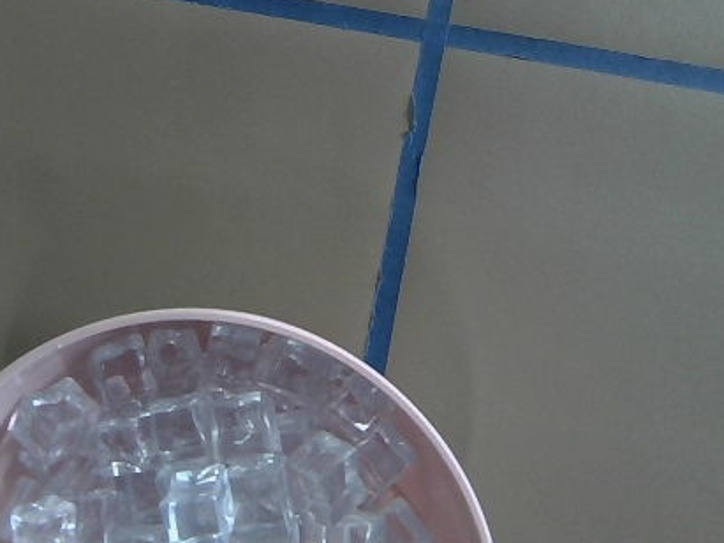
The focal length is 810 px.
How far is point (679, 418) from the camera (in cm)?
35.5
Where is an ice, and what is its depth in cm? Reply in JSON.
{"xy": [43, 524], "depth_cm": 30.4}
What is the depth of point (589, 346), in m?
0.36
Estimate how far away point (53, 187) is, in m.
0.37
